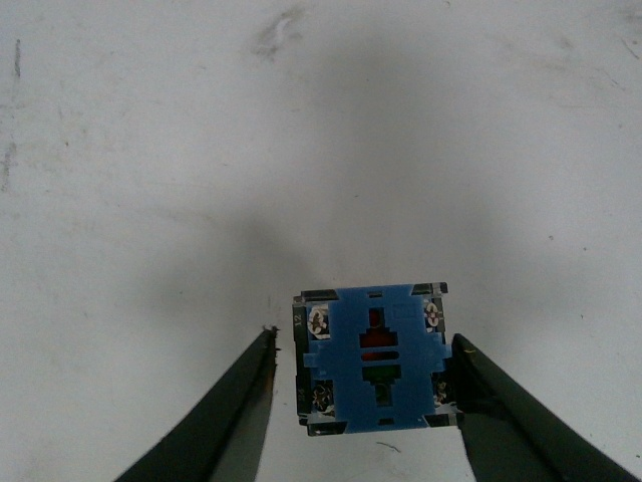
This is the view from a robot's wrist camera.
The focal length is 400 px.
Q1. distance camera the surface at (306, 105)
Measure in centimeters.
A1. ~17 centimeters

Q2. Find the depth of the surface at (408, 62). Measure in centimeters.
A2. ~18 centimeters

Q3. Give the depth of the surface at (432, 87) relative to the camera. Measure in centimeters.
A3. ~18 centimeters

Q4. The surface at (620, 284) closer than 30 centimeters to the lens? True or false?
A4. True

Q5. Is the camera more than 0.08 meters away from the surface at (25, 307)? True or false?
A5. True

